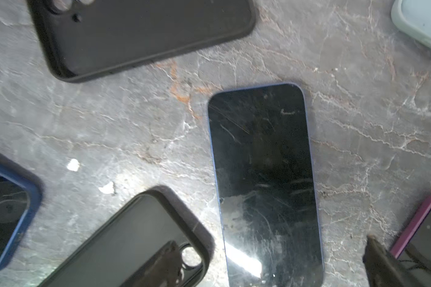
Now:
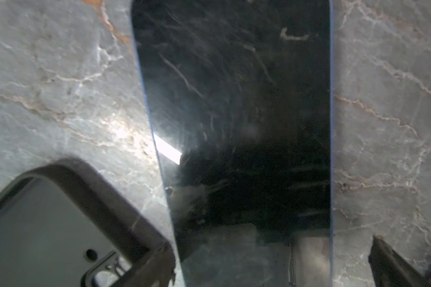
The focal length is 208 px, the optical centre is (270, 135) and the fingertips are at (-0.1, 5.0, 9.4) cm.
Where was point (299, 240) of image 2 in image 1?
[299, 229]
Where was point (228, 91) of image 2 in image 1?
[255, 140]
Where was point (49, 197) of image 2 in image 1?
[150, 207]
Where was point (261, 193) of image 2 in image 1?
[275, 198]
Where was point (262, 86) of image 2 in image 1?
[272, 137]
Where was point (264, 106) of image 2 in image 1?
[274, 148]
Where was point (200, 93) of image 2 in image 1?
[240, 143]
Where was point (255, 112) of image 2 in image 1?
[270, 151]
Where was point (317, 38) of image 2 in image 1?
[299, 112]
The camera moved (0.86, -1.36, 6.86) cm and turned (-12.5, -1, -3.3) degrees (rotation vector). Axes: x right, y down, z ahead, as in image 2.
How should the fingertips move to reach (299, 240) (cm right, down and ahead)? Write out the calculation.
Match in image 1: (299, 229)
Lens distortion: small
With the camera's turn undone = (299, 229) rotated by (12.5, 1, 3.3) degrees = (297, 180)
Disparity in y = 180 - 240 = -60 px
Pixels from centre = 180 - 135 = 45 px
Depth = (focal length * move down - pixels from centre * move ahead) / disparity = (208 * (-1.36) - 45 * 6.86) / (-60) = (-282.88 - 308.7) / (-60) = -591.58 / (-60) = 9.9 cm
Right of the camera ≈ 1.4 cm
Down from the camera ≈ 4.7 cm
From the fingertips = (right, down, depth) - fingertips = (1.4, 4.7, 9.9) - (-0.1, 5.0, 9.4) = (1.5, -0.3, 0.5) cm
Between the fingers? maybe
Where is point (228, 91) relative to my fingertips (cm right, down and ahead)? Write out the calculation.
Match in image 1: (255, 140)
Lens distortion: small
With the camera's turn undone = (255, 140) rotated by (12.5, 1, 3.3) degrees = (259, 93)
Disparity in x = 259 - 228 = 31 px
Pixels from centre = 259 - 270 = -11 px
Depth = (focal length * move right - pixels from centre * move ahead) / disparity = (208 * 0.86 - (-11) * 6.86) / 31 = (178.88 - (-75.46)) / 31 = 254.34 / 31 = 8.2 cm
Right of the camera = (x - centre x) * depth / focal length = (228 - 270) * 8.2 / 208 = -1.7 cm
Down from the camera = (y - centre y) * depth / focal length = (91 - 135) * 8.2 / 208 = -1.7 cm
From the fingertips = (right, down, depth) - fingertips = (-1.7, -1.7, 8.2) - (-0.1, 5.0, 9.4) = (-1.6, -6.7, -1.2) cm
Between the fingers? no
